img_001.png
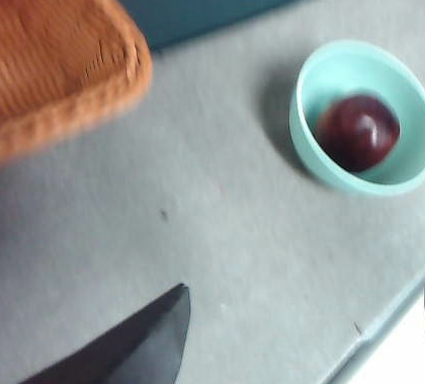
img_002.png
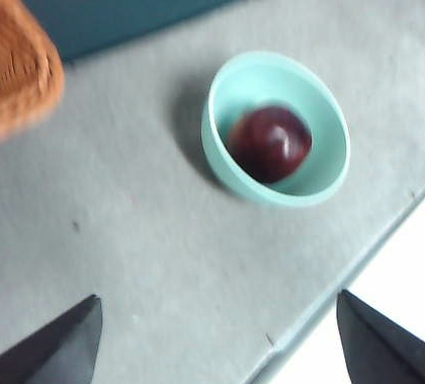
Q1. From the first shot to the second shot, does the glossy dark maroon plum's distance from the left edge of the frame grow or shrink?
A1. shrink

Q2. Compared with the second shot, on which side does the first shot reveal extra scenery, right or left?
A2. left

